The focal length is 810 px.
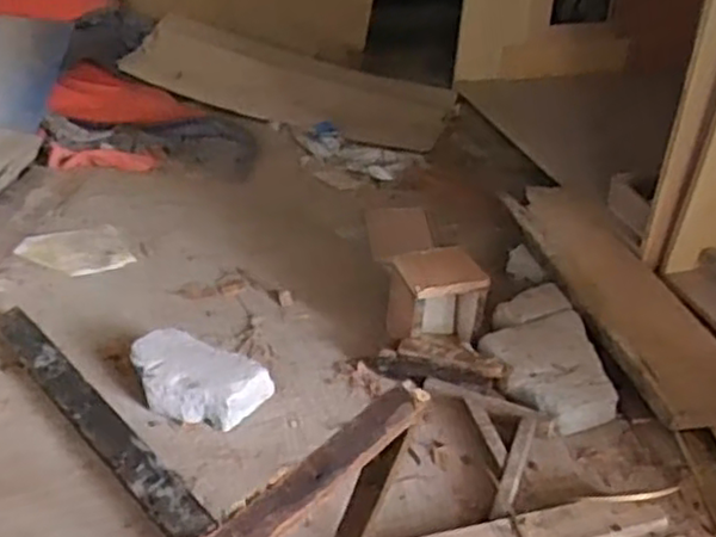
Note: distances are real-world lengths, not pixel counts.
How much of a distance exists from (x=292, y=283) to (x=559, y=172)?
66.6 cm

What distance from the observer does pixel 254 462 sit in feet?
3.79

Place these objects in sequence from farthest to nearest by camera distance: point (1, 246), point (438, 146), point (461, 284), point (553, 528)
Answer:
point (438, 146) > point (1, 246) > point (461, 284) > point (553, 528)

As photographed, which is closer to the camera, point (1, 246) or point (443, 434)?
point (443, 434)

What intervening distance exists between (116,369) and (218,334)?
0.587ft

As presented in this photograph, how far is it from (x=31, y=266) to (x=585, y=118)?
1251 millimetres

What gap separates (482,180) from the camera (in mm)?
1893

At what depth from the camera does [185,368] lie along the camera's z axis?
1219 mm

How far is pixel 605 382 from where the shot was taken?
4.028ft

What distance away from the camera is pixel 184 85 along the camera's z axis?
219.7 cm

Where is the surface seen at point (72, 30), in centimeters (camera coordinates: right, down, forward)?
(-79.3, -66.1, 223.9)

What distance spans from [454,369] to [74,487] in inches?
22.73

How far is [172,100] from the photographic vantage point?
2199 mm

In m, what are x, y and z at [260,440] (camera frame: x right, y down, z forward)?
(-0.143, 0.253, 1.191)

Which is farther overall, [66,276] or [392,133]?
[392,133]

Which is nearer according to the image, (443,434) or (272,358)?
(443,434)

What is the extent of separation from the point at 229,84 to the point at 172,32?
0.844 ft

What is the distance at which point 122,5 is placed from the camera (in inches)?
96.35

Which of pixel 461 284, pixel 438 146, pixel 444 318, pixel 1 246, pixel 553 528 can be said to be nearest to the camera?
pixel 553 528

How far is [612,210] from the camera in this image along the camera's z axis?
1595 mm

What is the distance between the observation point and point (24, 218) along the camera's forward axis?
64.78 inches

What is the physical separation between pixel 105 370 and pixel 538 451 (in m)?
0.68

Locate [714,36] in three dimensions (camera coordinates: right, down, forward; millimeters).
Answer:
(561, -366, 1295)
